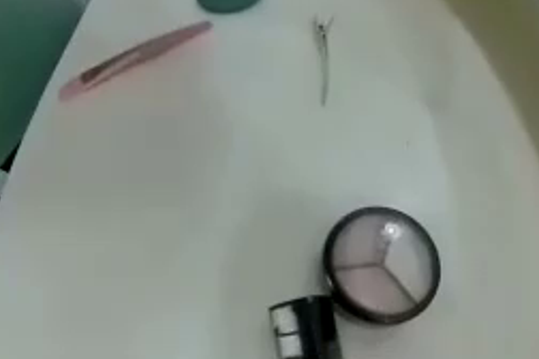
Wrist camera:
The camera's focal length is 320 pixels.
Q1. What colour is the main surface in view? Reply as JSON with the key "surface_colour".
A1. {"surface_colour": "white"}

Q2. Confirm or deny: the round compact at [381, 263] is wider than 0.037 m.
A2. yep

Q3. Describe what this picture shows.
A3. A white surface seen from above holds a slim pink tool, a thin metal clip-like item, a round black-rimmed case split into three sections, and a black item with white patches at the bottom edge, with part of a green object at the top.

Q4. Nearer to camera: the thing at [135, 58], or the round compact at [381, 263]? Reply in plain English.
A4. The round compact, it seems.

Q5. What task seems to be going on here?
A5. Unclear; perhaps handling or sorting small items

